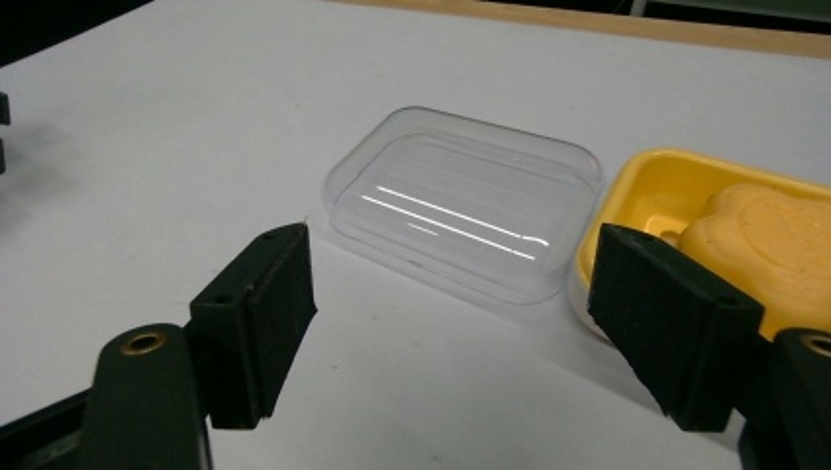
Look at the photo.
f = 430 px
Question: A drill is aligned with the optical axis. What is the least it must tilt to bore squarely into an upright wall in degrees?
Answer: ~48 deg

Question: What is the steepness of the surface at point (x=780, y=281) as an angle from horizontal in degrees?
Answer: ~21 deg

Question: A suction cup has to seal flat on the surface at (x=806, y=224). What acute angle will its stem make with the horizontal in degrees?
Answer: ~88 deg

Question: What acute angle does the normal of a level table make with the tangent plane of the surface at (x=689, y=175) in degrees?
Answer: ~17 deg

